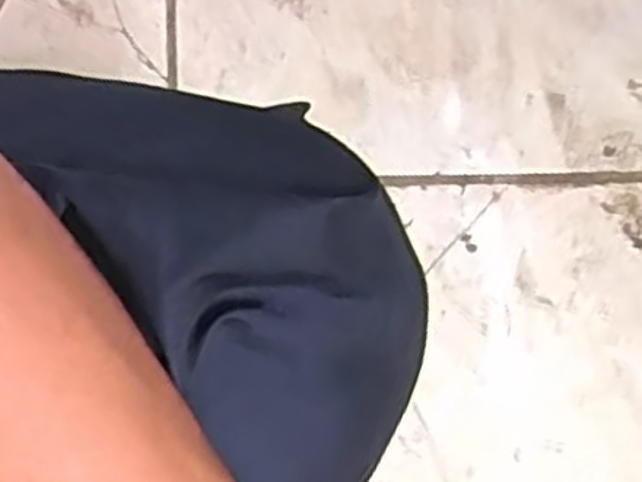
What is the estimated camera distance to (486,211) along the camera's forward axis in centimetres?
52.0

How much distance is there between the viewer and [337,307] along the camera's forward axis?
271mm

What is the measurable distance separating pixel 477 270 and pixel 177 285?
0.288 metres

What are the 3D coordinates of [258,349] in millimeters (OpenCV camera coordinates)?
(-18, 30, 268)

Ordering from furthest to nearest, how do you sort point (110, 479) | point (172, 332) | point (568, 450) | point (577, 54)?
point (577, 54) > point (568, 450) > point (172, 332) > point (110, 479)

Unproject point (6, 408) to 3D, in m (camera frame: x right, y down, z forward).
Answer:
(-0.072, 0.038, 0.214)

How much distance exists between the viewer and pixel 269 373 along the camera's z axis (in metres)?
0.272

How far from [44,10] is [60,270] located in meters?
0.342

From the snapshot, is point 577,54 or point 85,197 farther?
point 577,54

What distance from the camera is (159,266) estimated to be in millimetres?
247

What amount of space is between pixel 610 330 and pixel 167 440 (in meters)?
0.327

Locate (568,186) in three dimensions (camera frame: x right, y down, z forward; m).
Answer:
(0.129, -0.030, 0.528)

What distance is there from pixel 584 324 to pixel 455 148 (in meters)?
0.113

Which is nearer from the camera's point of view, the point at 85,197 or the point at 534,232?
the point at 85,197

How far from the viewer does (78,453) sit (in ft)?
0.729

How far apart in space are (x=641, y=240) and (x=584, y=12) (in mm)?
134

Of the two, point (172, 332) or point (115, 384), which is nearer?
point (115, 384)

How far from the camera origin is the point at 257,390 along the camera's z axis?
0.274 metres

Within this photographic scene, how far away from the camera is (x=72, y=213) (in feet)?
0.808

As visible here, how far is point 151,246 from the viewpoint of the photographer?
0.811 feet

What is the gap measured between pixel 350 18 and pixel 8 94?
0.847ft

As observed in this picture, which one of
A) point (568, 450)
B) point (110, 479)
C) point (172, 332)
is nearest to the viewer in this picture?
point (110, 479)

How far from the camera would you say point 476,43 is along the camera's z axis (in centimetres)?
55.4
